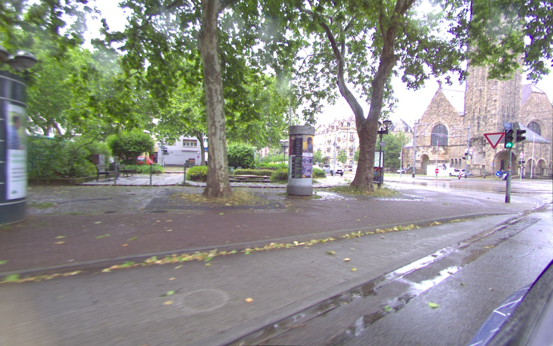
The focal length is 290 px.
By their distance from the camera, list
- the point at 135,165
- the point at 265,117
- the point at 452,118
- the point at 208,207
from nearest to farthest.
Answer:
1. the point at 208,207
2. the point at 135,165
3. the point at 265,117
4. the point at 452,118

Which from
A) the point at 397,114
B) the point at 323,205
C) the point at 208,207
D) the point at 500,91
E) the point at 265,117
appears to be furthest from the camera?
the point at 500,91

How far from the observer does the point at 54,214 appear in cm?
664

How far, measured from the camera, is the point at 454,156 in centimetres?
6606

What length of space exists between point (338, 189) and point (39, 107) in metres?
31.7

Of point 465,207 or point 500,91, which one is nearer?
point 465,207

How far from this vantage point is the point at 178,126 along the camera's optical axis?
48.9 meters

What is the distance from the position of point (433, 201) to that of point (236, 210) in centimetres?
805

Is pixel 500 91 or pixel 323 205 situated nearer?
pixel 323 205

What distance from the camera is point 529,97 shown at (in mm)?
61126

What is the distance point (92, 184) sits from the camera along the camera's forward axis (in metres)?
13.0

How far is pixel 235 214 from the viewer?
7.33 metres

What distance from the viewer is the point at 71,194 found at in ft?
33.2

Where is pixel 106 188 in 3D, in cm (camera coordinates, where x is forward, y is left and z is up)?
(1199, 697, -74)

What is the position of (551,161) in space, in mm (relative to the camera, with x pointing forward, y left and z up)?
(53608, -52263, 1414)

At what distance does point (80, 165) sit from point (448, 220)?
17841 millimetres

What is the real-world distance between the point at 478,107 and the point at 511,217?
6485cm

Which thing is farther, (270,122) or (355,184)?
(270,122)

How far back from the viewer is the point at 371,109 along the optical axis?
1336 centimetres

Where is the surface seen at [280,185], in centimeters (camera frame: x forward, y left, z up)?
(1549, -44, -83)

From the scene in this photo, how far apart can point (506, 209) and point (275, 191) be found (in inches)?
346

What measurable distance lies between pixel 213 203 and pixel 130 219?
288 centimetres

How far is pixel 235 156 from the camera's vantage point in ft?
95.1
